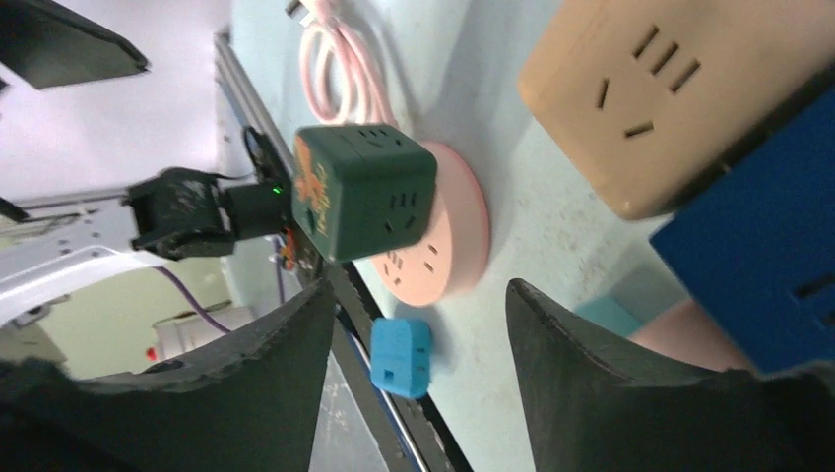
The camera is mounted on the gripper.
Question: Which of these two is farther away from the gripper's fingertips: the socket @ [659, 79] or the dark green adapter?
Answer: The socket.

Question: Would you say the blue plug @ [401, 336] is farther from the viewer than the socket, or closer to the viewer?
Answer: Farther.

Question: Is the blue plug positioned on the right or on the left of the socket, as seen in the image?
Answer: Left.

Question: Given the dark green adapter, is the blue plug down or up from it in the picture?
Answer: Down.

